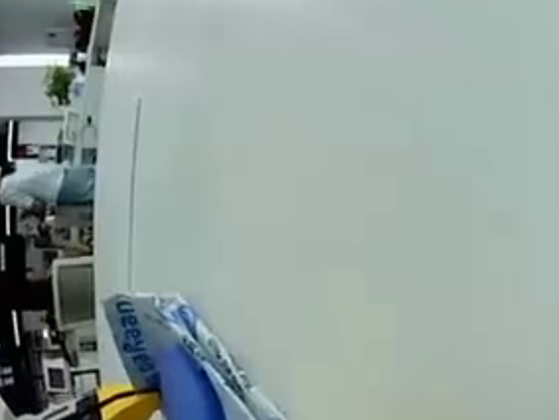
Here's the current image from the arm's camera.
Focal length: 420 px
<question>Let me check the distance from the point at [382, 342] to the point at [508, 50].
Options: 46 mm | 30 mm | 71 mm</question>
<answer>71 mm</answer>
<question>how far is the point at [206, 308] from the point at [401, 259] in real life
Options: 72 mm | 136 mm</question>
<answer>136 mm</answer>
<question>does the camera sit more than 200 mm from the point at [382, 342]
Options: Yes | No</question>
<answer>No</answer>
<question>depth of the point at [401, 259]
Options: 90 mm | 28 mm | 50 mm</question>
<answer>90 mm</answer>
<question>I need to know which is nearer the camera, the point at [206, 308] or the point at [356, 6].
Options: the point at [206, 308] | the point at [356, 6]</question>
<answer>the point at [356, 6]</answer>
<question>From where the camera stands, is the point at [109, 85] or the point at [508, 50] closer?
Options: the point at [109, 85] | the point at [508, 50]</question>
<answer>the point at [508, 50]</answer>
